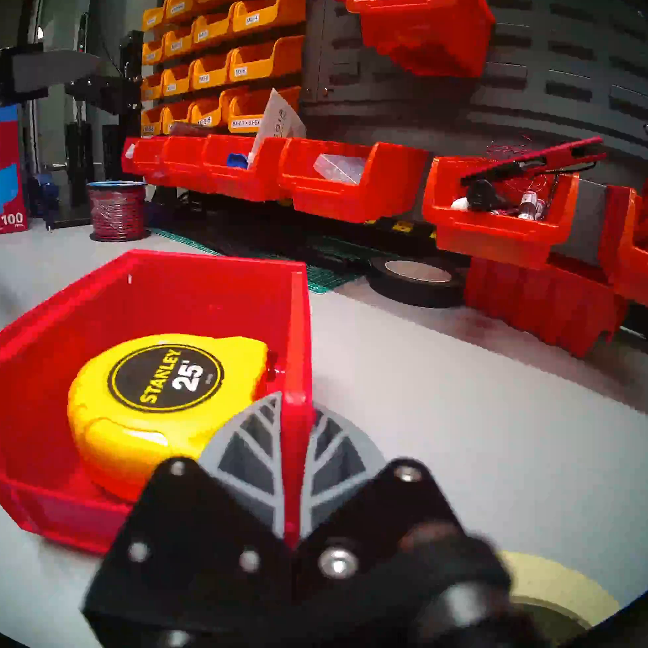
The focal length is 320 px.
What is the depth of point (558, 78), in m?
0.263
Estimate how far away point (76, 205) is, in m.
0.660
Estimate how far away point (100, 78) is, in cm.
51.4
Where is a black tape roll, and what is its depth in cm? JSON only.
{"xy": [421, 282], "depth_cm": 33.5}
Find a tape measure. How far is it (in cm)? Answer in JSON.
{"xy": [151, 398], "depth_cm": 12.0}
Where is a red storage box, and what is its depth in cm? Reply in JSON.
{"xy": [19, 376], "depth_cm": 10.3}
